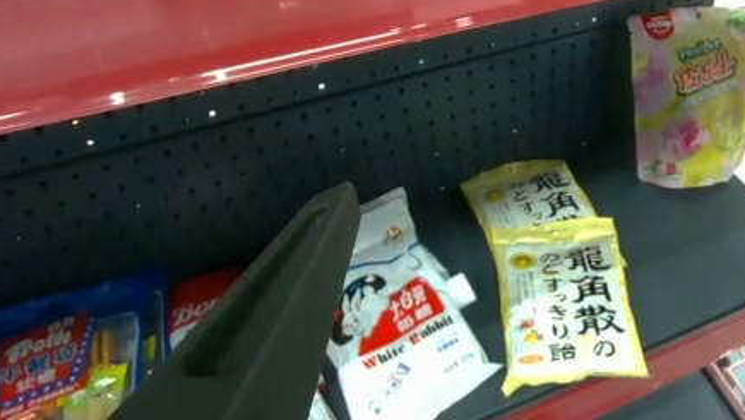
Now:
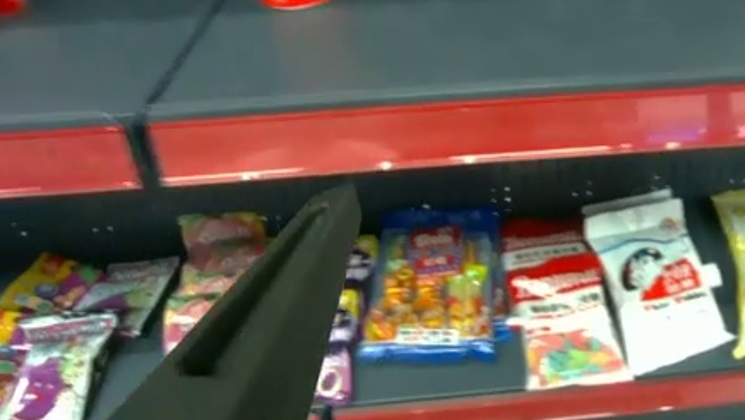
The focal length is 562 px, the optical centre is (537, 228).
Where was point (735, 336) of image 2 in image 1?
[502, 366]
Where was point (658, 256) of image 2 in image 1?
[380, 283]
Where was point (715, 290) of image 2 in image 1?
[465, 310]
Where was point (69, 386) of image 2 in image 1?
out of view
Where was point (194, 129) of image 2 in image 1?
out of view
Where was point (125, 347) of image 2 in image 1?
out of view
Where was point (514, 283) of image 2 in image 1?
hidden
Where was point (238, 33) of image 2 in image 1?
out of view
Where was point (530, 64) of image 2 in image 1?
out of view
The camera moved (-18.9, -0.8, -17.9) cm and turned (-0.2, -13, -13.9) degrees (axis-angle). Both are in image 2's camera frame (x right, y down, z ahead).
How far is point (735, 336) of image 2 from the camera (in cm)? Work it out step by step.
Same point in image 1: (502, 366)
Lens distortion: small
Without the rotation = (502, 366) rotated by (0.2, 13, 13.9) degrees = (597, 368)
Parallax in x = 597 − 735 = -138 px
Pixels from centre = 597 − 537 = 60 px
Depth = (focal length × move right − pixels from centre × move ahead) / parallax = (562 × (-18.9) − 60 × (-17.9)) / (-138) = (-10621.8 − (-1074)) / (-138) = -9547.8 / (-138) = 69.2 cm
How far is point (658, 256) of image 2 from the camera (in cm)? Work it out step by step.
Same point in image 1: (380, 283)
Lens distortion: small
Without the rotation = (380, 283) rotated by (0.2, 13, 13.9) degrees = (502, 256)
Parallax in x = 502 − 658 = -156 px
Pixels from centre = 502 − 537 = -35 px
Depth = (focal length × move right − pixels from centre × move ahead) / parallax = (562 × (-18.9) − (-35) × (-17.9)) / (-156) = (-10621.8 − 626.5) / (-156) = -11248.3 / (-156) = 72.1 cm
